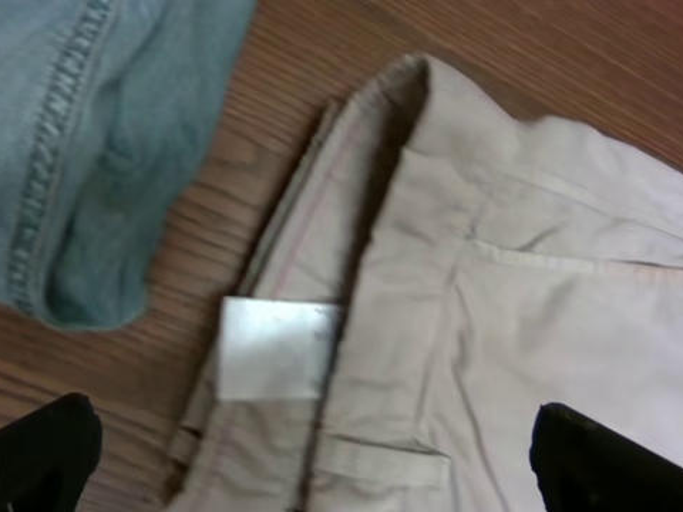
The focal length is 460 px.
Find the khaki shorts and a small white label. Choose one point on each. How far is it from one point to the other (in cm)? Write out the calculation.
Khaki shorts: at (557, 279), depth ~ 24.2 cm
Small white label: at (278, 334), depth ~ 20.4 cm
Difference in the image plane ~ 14.5 cm
Depth difference = 24.2 - 20.4 = 3.8 cm
Total distance = sqrt(difference in the image plane**2 + depth difference**2) = sqrt(14.5**2 + 3.8**2) = 15.0 cm
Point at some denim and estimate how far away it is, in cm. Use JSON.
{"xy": [40, 104], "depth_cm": 14.6}
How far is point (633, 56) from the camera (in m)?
0.261
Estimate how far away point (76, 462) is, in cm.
8.8
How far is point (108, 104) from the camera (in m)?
0.162
